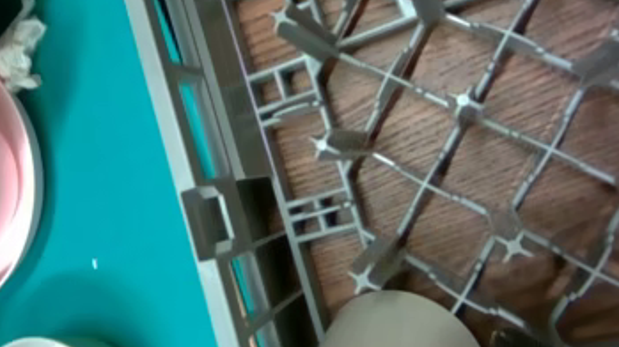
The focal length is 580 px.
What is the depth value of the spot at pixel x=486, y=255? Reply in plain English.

From where the picture was taken, the spot at pixel x=486, y=255 is about 28.2 cm away.

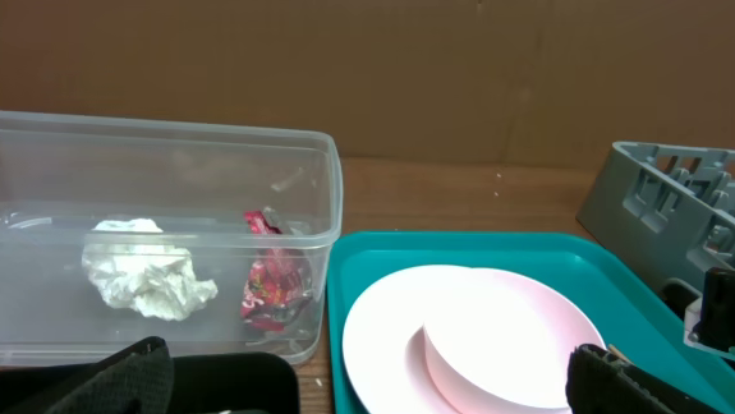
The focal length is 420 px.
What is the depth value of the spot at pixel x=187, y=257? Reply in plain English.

From where the picture was taken, the spot at pixel x=187, y=257 is about 24.5 cm away.

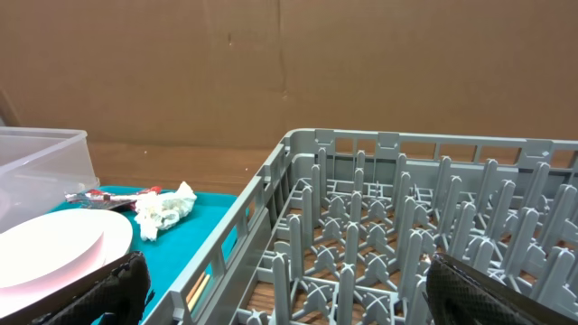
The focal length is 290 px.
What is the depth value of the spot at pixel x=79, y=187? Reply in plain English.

From where the picture was taken, the spot at pixel x=79, y=187 is about 49.1 cm away.

